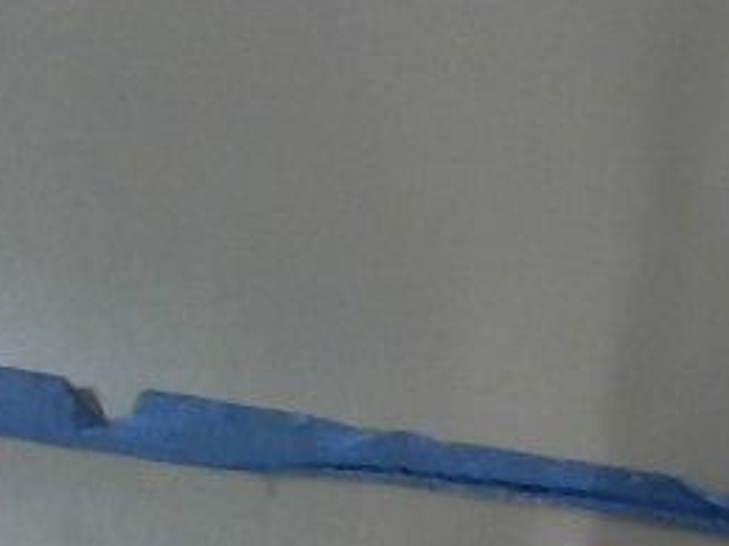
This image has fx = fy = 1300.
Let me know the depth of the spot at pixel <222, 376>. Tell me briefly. The spot at pixel <222, 376> lies at roughly 18.4 cm from the camera.
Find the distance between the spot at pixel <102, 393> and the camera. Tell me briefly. In this image, the depth of the spot at pixel <102, 393> is roughly 18.6 cm.
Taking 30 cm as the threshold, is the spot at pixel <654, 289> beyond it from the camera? No
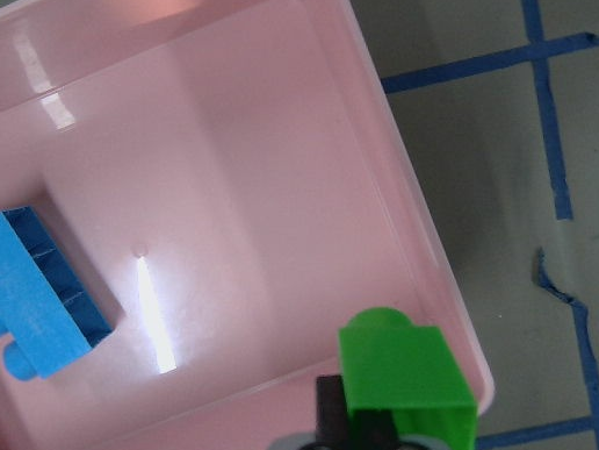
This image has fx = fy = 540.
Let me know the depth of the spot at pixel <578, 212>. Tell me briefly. The spot at pixel <578, 212> lies at roughly 33.2 cm from the camera.
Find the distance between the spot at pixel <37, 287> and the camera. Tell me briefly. In this image, the depth of the spot at pixel <37, 287> is roughly 31.1 cm.
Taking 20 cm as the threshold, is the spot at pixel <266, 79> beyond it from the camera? Yes
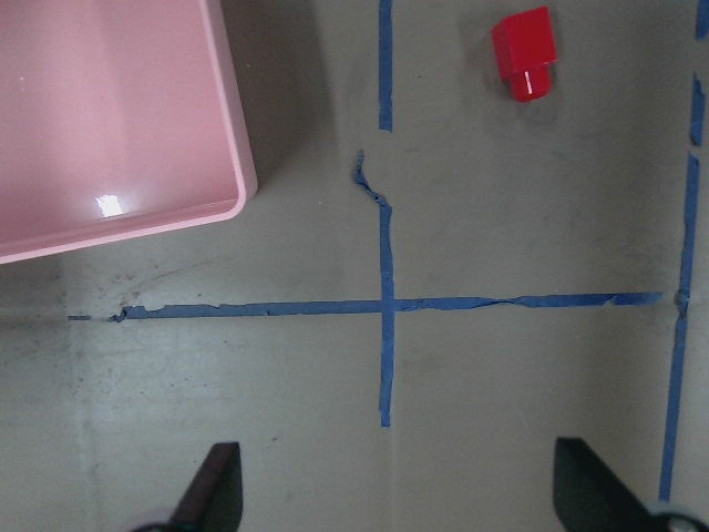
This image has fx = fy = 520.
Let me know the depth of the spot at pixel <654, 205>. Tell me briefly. The spot at pixel <654, 205> lies at roughly 40.0 cm from the camera.
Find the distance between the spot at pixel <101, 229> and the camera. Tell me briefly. In this image, the depth of the spot at pixel <101, 229> is roughly 38.2 cm.
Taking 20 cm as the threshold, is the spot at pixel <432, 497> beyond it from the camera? Yes
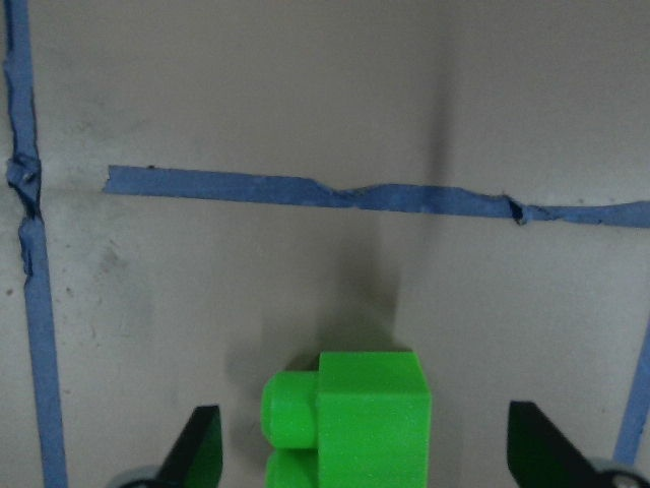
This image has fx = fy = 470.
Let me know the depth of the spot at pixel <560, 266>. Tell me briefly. The spot at pixel <560, 266> lies at roughly 18.1 cm from the camera.
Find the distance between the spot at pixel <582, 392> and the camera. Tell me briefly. In this image, the depth of the spot at pixel <582, 392> is roughly 19.4 cm.
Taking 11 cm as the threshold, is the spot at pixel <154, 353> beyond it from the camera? Yes
